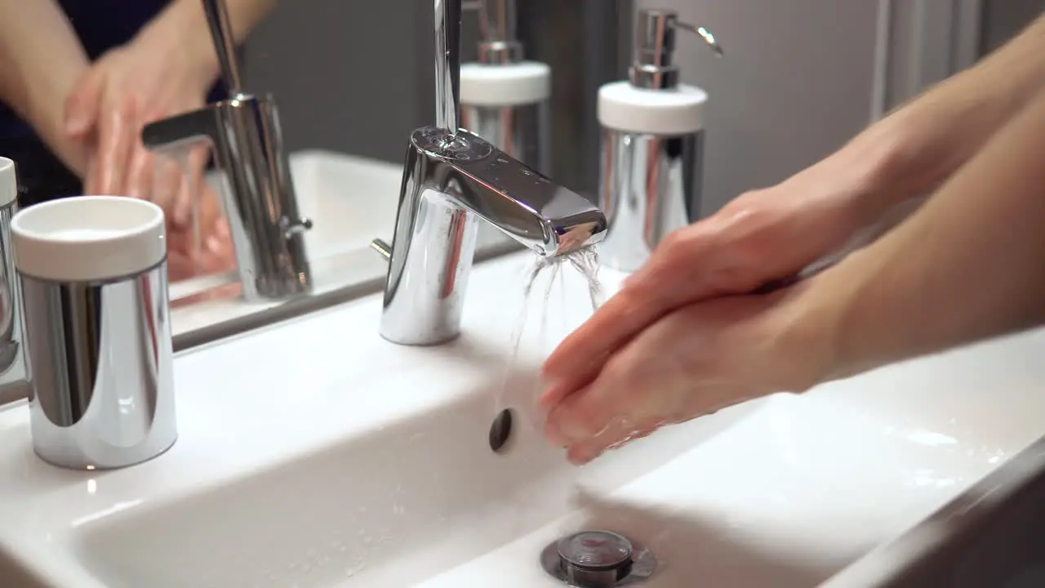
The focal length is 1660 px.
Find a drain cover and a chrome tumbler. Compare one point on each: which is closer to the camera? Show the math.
Drain cover: pixel (598, 560), depth ≈ 84.6 cm
Chrome tumbler: pixel (97, 330), depth ≈ 74.6 cm
Depths: 74.6 < 84.6
Closer to the camera: chrome tumbler
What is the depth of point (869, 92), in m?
1.077
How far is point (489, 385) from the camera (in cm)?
89.0
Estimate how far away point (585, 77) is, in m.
1.150
